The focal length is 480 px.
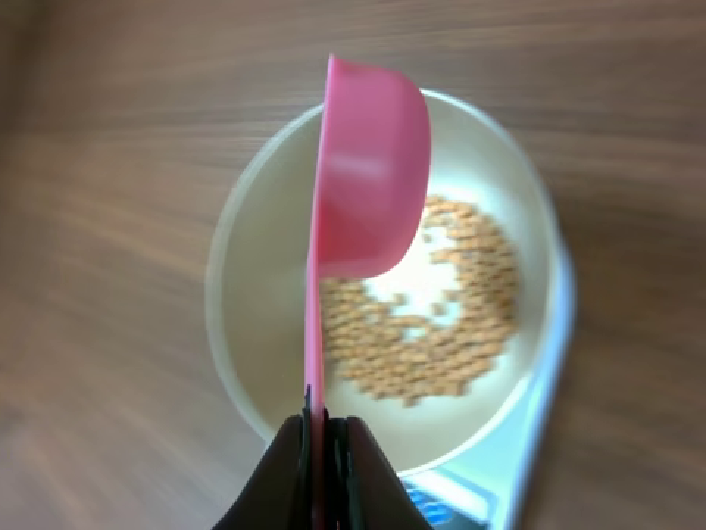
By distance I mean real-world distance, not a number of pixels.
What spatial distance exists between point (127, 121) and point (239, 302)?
367mm

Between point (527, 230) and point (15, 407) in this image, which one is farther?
point (15, 407)

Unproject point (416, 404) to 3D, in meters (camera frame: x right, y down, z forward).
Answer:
(0.032, 0.070, 0.243)

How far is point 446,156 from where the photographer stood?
23.3cm

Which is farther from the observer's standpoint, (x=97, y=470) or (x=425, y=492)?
(x=97, y=470)

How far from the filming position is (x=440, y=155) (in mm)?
236

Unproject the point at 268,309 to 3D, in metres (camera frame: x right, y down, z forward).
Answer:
(-0.048, 0.025, 0.268)

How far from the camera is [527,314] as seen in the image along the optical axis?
0.214m

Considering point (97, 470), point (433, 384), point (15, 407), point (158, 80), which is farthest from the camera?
point (15, 407)

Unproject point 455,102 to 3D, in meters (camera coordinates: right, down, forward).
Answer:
(0.040, -0.063, 0.188)

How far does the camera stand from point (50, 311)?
1.776 ft

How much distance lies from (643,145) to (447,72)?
0.125 metres

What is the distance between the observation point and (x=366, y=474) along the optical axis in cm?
6.8

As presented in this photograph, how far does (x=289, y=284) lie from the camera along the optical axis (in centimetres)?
27.8

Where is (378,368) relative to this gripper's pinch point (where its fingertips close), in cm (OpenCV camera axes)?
(1.9, 2.0, 15.8)

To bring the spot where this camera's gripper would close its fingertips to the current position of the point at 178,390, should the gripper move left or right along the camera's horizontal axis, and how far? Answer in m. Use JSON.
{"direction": "left", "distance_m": 0.144}

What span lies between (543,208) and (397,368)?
117 millimetres

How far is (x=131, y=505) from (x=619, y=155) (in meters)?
0.458

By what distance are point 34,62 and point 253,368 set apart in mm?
715

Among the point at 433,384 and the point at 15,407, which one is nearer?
the point at 433,384

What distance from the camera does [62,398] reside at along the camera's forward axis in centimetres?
49.8

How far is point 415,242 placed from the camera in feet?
0.852

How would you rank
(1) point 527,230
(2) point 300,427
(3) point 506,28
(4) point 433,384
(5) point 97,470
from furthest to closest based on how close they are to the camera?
(5) point 97,470
(3) point 506,28
(4) point 433,384
(1) point 527,230
(2) point 300,427

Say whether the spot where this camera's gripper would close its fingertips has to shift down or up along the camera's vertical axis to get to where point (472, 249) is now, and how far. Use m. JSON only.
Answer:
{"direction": "up", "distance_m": 0.042}

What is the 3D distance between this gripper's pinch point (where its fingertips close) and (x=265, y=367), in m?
0.160

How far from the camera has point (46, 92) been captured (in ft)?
2.121

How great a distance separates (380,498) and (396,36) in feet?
1.107
